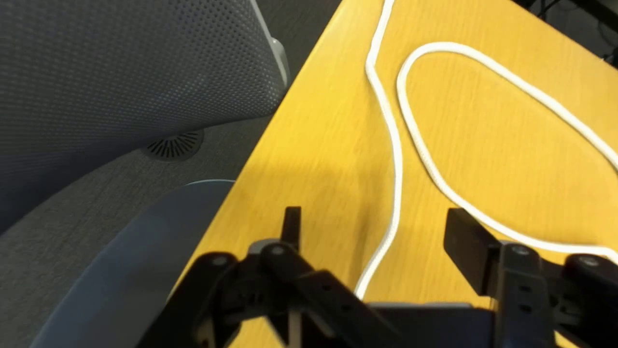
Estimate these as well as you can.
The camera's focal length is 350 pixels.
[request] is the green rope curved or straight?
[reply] the rope is actually white, not green, and it's curved.
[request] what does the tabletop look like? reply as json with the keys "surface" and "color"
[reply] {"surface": "table", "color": "yellowish wood"}
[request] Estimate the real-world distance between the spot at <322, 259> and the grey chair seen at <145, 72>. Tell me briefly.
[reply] Approximately 0.143m.
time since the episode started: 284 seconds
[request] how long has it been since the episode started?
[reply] it's been 284 seconds since the episode started.
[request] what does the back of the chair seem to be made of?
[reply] mesh fabric
